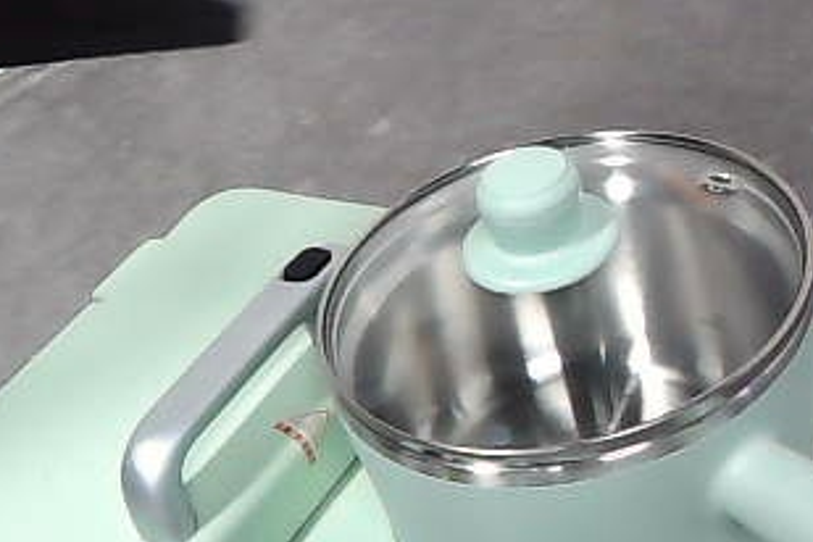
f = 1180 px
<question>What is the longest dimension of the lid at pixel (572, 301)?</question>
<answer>153 millimetres</answer>
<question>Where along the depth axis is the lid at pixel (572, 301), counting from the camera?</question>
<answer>371 millimetres</answer>
